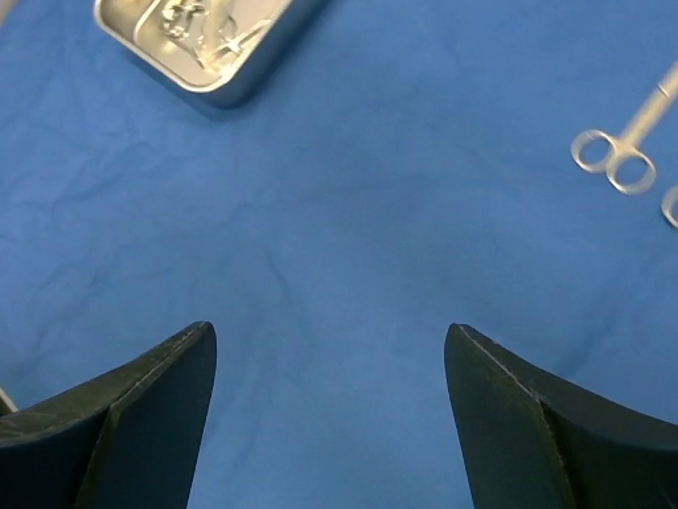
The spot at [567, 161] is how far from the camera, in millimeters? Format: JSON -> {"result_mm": 353}
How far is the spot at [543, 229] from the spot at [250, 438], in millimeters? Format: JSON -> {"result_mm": 247}
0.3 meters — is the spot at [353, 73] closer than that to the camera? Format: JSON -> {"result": false}
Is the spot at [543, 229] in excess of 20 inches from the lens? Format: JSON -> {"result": false}
